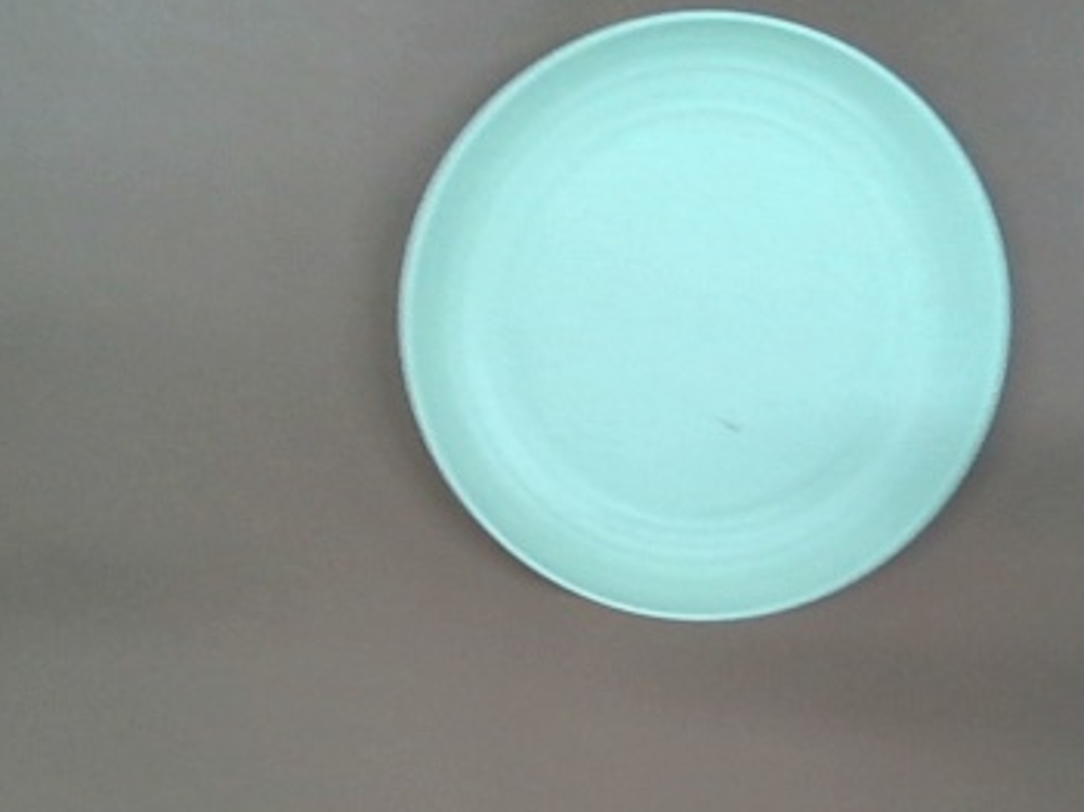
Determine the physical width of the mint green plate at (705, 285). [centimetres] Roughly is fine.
I'd say 23 cm.
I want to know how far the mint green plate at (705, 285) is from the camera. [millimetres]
About 459 mm.
